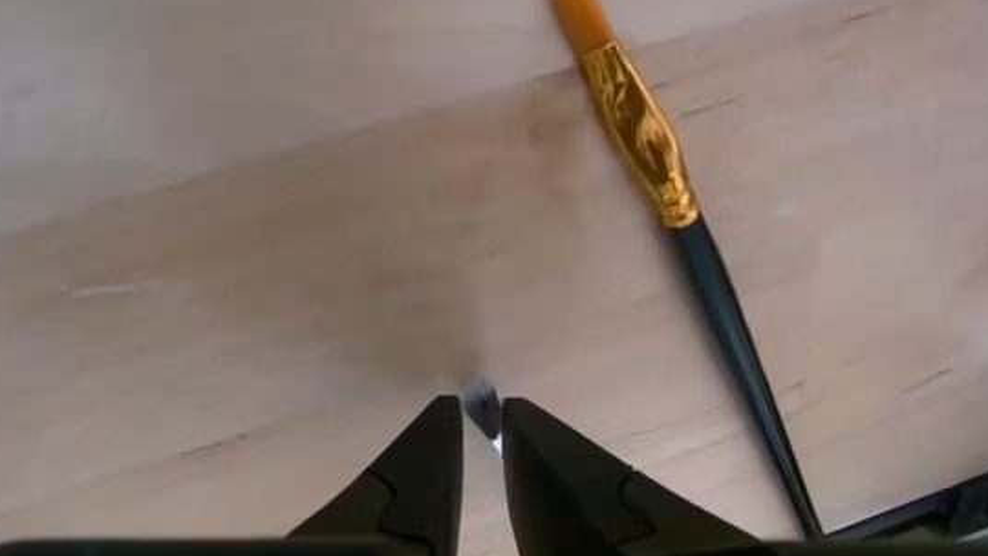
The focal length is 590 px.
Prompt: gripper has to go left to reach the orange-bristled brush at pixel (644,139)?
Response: No.

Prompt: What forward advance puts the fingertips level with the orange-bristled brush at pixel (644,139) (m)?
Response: 0.007 m.

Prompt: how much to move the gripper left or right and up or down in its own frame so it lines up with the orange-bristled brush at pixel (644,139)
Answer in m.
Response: Right by 0.026 m and up by 0.051 m.

